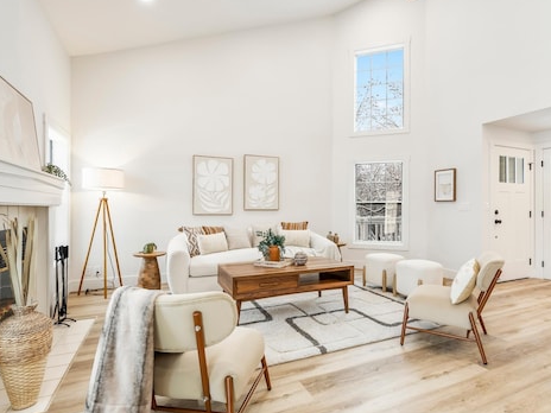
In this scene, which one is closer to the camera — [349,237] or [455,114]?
[455,114]

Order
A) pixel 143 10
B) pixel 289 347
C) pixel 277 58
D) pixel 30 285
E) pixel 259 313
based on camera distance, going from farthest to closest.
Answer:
pixel 277 58 → pixel 143 10 → pixel 259 313 → pixel 289 347 → pixel 30 285

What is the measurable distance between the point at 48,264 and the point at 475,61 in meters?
5.62

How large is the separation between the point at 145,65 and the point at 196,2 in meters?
1.23

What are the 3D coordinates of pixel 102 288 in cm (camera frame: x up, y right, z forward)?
(-112, -230, 440)

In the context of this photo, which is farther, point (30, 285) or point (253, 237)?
point (253, 237)

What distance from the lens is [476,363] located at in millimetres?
2104

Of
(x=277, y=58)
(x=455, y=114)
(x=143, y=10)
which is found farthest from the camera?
(x=277, y=58)

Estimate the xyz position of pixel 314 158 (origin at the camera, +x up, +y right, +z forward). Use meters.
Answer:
(0.84, 0.71, 5.63)

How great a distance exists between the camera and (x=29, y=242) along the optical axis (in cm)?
206

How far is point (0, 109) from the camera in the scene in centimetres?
239

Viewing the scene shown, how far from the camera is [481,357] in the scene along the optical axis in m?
2.13

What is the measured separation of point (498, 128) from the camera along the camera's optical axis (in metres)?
4.35

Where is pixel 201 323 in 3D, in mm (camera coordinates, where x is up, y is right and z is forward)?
(-476, -295, 1293)

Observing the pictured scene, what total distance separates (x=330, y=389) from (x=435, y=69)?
5036mm

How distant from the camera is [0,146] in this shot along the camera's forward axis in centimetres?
231

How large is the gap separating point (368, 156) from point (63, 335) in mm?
4772

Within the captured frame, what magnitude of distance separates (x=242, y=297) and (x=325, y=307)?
99 centimetres

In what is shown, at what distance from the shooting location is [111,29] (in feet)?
13.5

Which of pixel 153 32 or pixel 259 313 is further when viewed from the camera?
pixel 153 32

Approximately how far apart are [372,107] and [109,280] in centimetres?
497

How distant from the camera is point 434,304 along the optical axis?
7.63 feet

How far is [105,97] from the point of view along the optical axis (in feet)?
15.1
